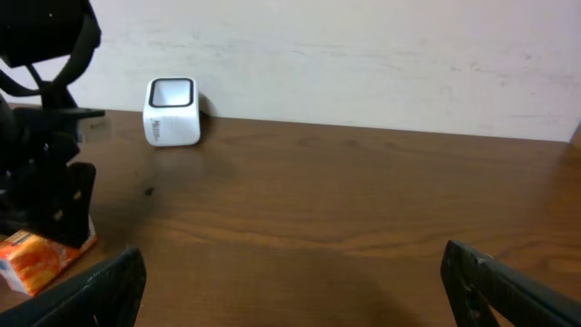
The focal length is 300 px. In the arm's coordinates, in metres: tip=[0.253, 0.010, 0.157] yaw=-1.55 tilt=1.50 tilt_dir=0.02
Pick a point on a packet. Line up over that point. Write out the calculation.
Packet: at (41, 257)
Going straight down, the gripper lands: below the image
Gap right in the image ≈ -0.213 m
Gap up in the image ≈ 0.115 m
Image right, in the arm's axes = (cos(yaw), sin(yaw)) = (cos(-1.55), sin(-1.55)) = (0.021, -1.000)
Image up, in the arm's axes = (-sin(yaw), cos(yaw)) = (1.000, 0.021)
Move = gap right · image right + gap up · image up = -0.213 · (0.021, -1.000) + 0.115 · (1.000, 0.021) = (0.111, 0.215) m
Target = tip + move = (0.253, 0.010) + (0.111, 0.215) = (0.364, 0.225) m
Length of the move = √(0.111² + 0.215²) = 0.242 m
Already lined up (within 0.02 m)? 0.242 ≥ 0.02, so no
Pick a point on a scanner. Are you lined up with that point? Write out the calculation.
Scanner: at (173, 112)
Going straight down, the gripper lands: below the image
Gap right in the image ≈ -0.184 m
Gap up in the image ≈ 0.388 m
Image right, in the arm's axes = (cos(yaw), sin(yaw)) = (cos(-1.55), sin(-1.55)) = (0.021, -1.000)
Image up, in the arm's axes = (-sin(yaw), cos(yaw)) = (1.000, 0.021)
Move = gap right · image right + gap up · image up = -0.184 · (0.021, -1.000) + 0.388 · (1.000, 0.021) = (0.384, 0.192) m
Target = tip + move = (0.253, 0.010) + (0.384, 0.192) = (0.637, 0.202) m
Length of the move = √(0.384² + 0.192²) = 0.429 m
Lined up (within 0.02 m)? 0.429 ≥ 0.02, so no
